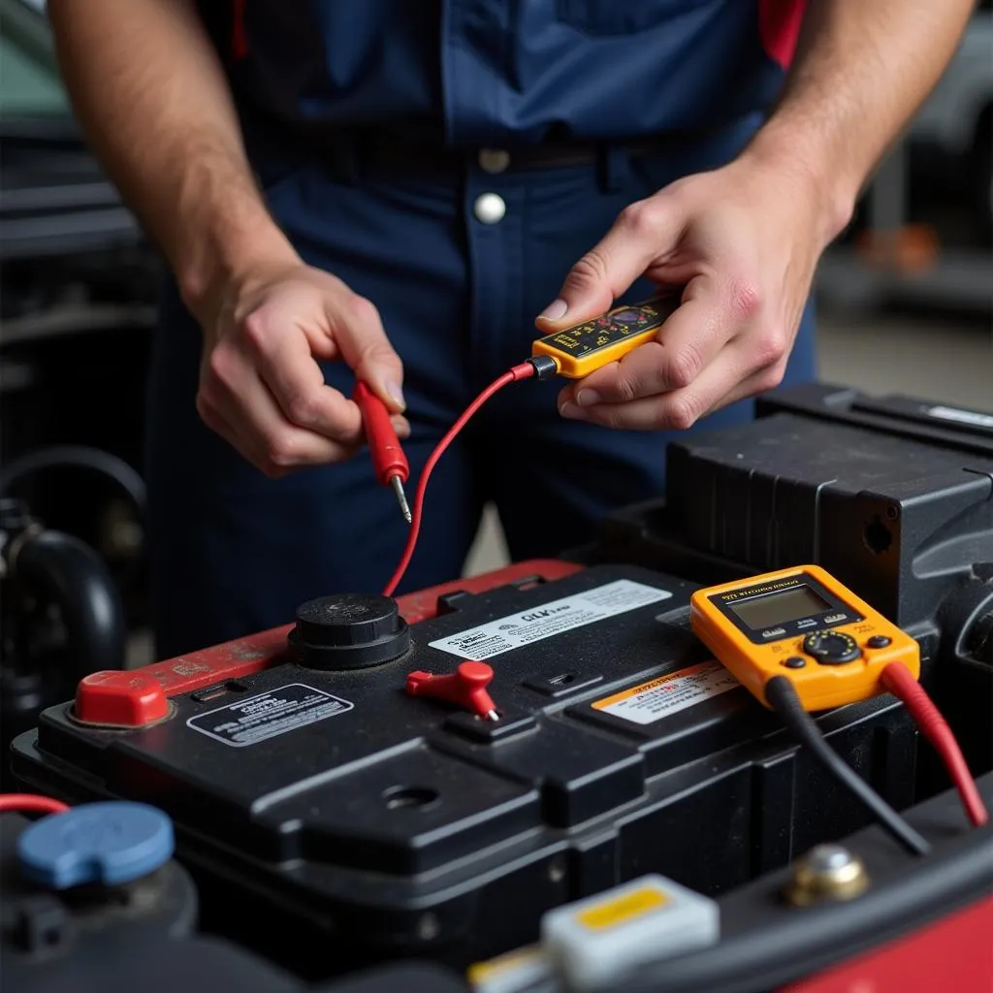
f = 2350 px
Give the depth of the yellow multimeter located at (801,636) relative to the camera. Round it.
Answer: 87 cm
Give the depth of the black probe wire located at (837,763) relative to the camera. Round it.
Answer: 80 cm
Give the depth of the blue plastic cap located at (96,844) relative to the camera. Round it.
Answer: 75 cm
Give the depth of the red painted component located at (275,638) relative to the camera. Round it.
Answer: 96 cm
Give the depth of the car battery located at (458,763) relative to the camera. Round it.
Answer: 81 cm
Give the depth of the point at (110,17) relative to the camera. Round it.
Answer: 124 cm
